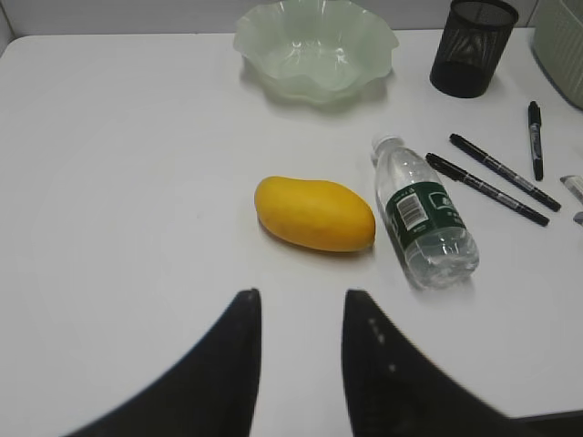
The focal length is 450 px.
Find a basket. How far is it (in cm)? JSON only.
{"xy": [559, 17], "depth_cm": 60.5}
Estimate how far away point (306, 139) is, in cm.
52.7
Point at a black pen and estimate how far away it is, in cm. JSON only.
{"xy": [480, 184], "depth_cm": 48.1}
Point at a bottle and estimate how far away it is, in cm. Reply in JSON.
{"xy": [422, 218], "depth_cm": 38.8}
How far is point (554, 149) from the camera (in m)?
0.53
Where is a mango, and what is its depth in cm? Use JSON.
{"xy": [314, 214], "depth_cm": 39.2}
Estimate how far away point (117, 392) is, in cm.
33.2
